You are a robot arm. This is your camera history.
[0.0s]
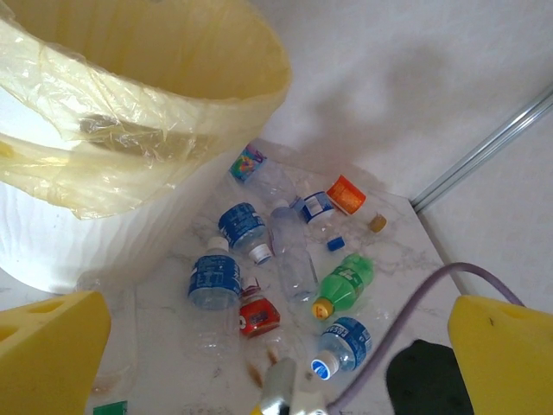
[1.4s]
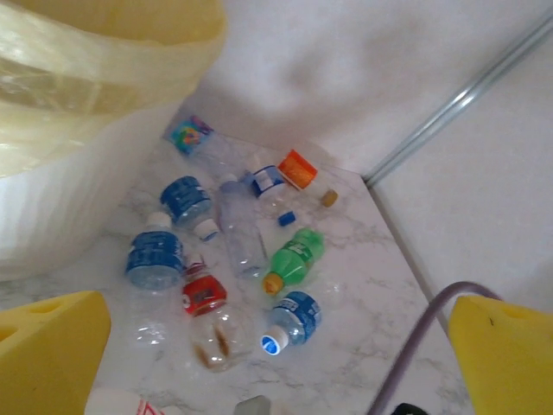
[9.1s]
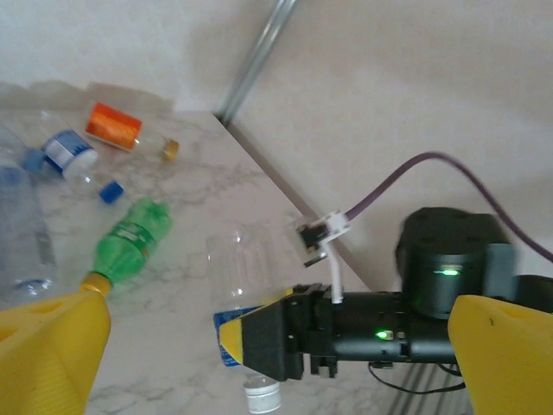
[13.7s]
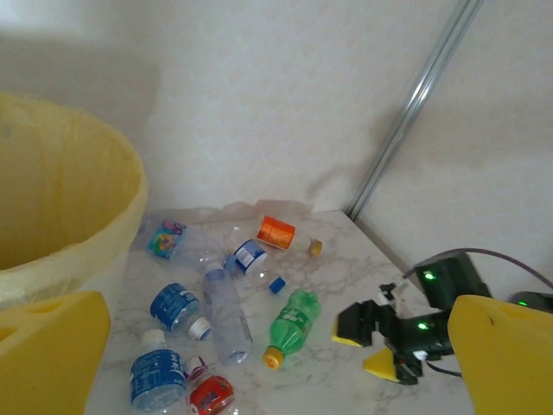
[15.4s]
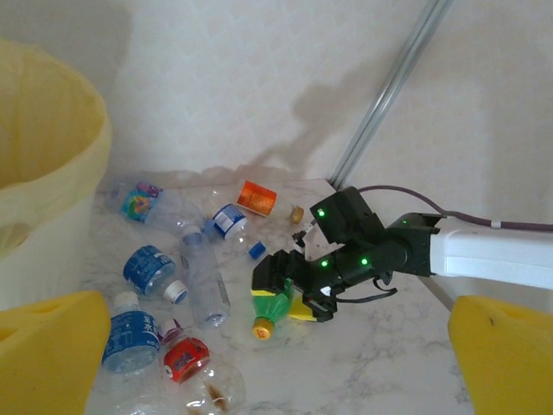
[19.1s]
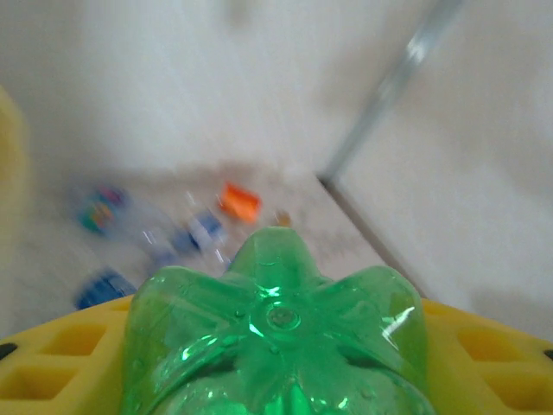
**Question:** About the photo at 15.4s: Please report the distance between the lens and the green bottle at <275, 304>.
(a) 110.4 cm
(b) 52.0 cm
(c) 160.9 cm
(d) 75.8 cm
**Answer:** (b) 52.0 cm

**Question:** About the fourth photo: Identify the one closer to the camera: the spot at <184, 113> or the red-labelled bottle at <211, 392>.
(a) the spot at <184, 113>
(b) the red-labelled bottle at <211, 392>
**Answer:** (b) the red-labelled bottle at <211, 392>

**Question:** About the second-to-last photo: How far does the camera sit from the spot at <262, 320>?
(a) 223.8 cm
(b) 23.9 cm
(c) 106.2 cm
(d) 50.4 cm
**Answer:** (d) 50.4 cm

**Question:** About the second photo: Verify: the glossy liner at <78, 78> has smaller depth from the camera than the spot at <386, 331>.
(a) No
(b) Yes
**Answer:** (b) Yes

